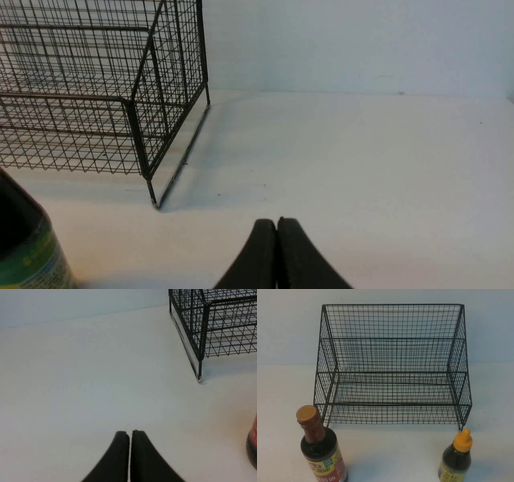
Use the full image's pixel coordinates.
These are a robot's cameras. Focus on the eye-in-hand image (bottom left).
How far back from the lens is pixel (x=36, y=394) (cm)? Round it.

38

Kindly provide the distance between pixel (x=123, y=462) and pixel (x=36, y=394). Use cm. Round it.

33

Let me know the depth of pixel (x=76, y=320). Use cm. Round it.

56

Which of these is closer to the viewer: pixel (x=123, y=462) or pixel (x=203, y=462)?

pixel (x=123, y=462)

